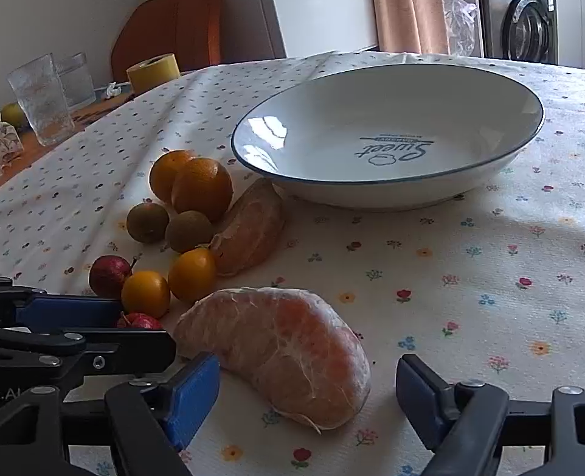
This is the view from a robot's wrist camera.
farther of the yellow tape roll located at (154, 73) and the large peeled citrus segment located at (287, 354): the yellow tape roll
farther of pixel (264, 357) and pixel (547, 14): pixel (547, 14)
farther of pixel (292, 302) and pixel (224, 276): pixel (224, 276)
farther of pixel (256, 322) and pixel (306, 248): pixel (306, 248)
